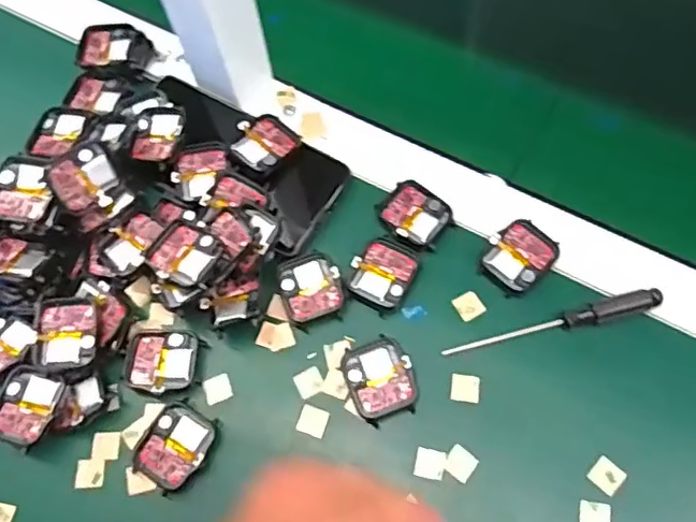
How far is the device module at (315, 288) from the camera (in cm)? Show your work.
Edge pixels: (300, 255), (322, 317)
True size ~ 4.1 cm
Apparent size = sqrt((322 - 300)**2 + (317 - 255)**2) = 66 px
Focal length ~ 620 px
Depth = focal length * true size / apparent size = 620 * 4.1 / 66 = 38.5 cm
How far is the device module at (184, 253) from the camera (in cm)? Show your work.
Edge pixels: (200, 226), (169, 281)
True size ~ 3.8 cm
Apparent size = sqrt((200 - 169)**2 + (281 - 226)**2) = 63 px
Depth = focal length * true size / apparent size = 620 * 3.8 / 63 = 37.4 cm
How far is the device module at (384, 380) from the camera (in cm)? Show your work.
Edge pixels: (365, 343), (394, 414)
True size ~ 4.5 cm
Apparent size = sqrt((394 - 365)**2 + (414 - 343)**2) = 77 px
Depth = focal length * true size / apparent size = 620 * 4.5 / 77 = 36.2 cm
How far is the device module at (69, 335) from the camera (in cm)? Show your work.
Edge pixels: (63, 298), (63, 371)
True size ~ 4.4 cm
Apparent size = 371 - 298 = 73 px
Depth = focal length * true size / apparent size = 620 * 4.4 / 73 = 37.4 cm
